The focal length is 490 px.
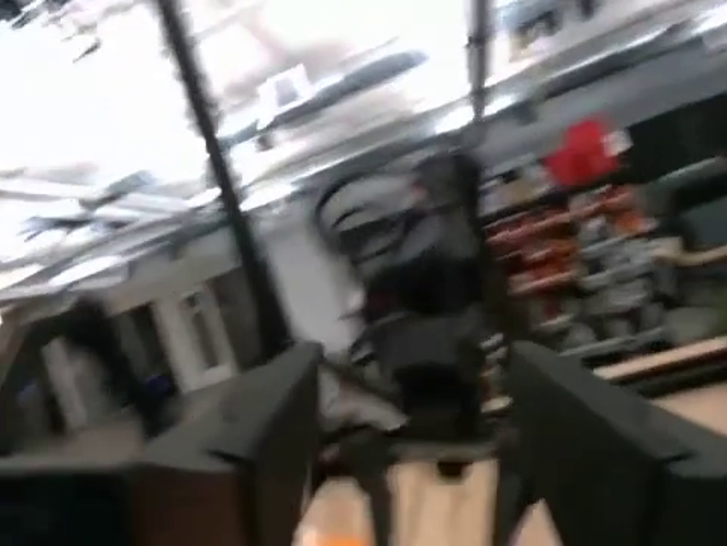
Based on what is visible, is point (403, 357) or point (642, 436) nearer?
point (642, 436)

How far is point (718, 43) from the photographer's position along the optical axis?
351.4cm

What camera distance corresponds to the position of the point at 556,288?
210.3 cm

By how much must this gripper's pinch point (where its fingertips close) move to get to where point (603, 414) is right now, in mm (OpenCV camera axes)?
(22, 2, -40)

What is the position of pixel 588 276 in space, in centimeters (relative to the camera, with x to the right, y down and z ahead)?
(96.6, 1.6, 206.9)

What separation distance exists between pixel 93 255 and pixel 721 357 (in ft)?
15.370

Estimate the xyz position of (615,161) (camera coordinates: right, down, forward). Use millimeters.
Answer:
(1053, -465, 2006)

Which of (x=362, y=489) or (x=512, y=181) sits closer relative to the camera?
(x=362, y=489)

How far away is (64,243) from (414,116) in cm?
326.8

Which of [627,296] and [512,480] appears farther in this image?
[627,296]

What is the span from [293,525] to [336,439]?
0.811 ft

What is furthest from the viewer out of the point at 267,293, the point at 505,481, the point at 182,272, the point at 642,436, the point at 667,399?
the point at 182,272

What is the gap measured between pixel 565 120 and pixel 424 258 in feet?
12.849

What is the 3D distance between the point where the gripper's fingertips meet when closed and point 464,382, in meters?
0.196

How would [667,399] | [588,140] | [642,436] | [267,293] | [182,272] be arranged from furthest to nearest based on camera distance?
[182,272] → [588,140] → [267,293] → [667,399] → [642,436]

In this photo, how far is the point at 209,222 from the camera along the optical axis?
451.6 cm

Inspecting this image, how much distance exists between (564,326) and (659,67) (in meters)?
2.686

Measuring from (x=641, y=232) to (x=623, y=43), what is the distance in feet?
7.642

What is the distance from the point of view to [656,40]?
3595 mm

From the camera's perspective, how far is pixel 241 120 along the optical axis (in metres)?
3.852

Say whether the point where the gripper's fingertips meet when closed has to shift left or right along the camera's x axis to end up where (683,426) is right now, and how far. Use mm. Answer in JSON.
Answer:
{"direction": "right", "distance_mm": 31}

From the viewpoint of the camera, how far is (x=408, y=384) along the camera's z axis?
29.6 cm

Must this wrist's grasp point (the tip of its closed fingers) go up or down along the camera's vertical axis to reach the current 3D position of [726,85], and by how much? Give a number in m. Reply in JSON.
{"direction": "up", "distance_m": 1.376}

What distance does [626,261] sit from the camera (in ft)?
6.697

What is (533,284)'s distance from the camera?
2130 mm

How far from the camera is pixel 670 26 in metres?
3.569

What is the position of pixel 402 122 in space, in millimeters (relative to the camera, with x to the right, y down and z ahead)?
(335, -1303, 4197)
